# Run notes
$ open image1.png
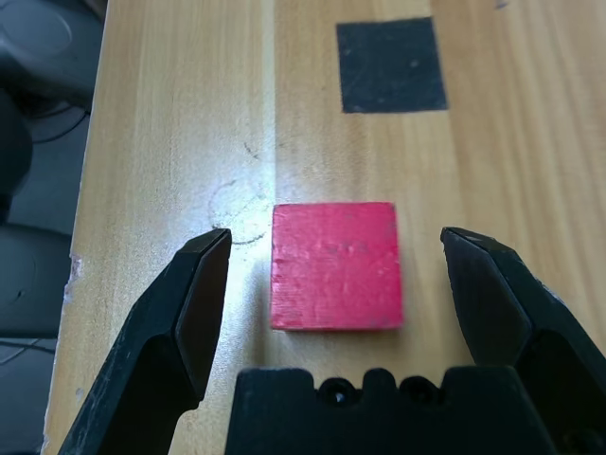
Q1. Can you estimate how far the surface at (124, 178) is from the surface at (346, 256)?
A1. 5in

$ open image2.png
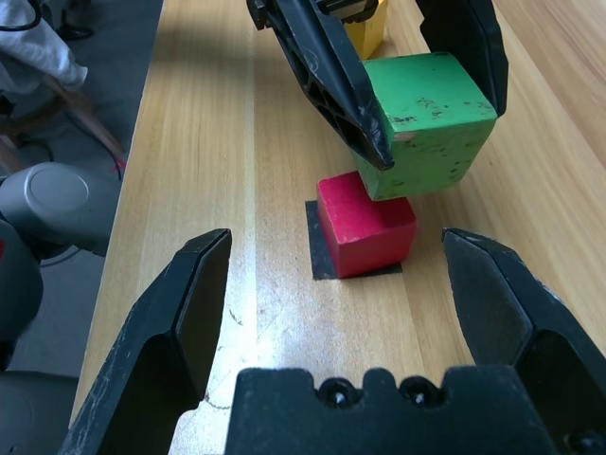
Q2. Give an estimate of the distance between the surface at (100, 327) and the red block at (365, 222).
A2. 6in

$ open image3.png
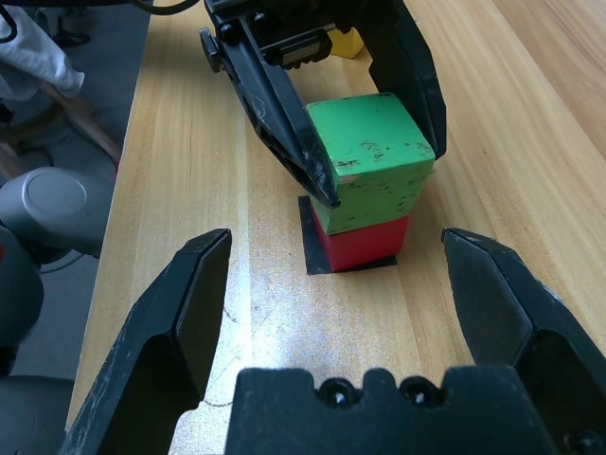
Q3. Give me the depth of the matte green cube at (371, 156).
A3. 5in

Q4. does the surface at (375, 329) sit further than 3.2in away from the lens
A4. Yes

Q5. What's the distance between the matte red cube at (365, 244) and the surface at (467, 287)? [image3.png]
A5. 4in

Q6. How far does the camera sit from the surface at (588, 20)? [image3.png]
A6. 12in

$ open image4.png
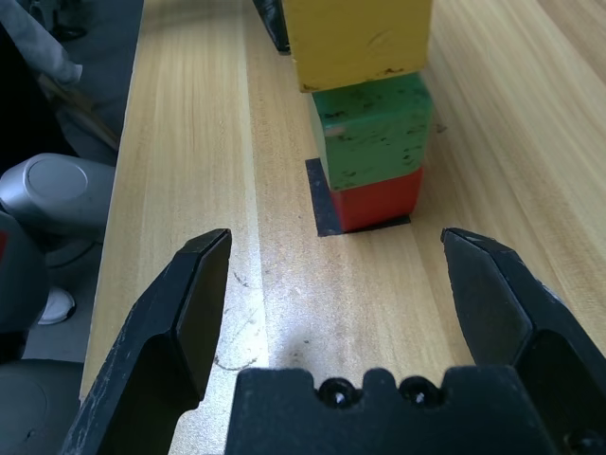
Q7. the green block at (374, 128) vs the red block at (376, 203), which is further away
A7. The red block

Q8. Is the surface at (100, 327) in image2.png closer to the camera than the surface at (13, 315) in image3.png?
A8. Yes

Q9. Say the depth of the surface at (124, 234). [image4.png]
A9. 9in

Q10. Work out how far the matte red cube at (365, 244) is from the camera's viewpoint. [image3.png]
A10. 7in

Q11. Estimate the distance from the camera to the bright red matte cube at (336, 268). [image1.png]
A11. 4in

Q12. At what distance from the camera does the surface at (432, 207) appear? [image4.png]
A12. 8in

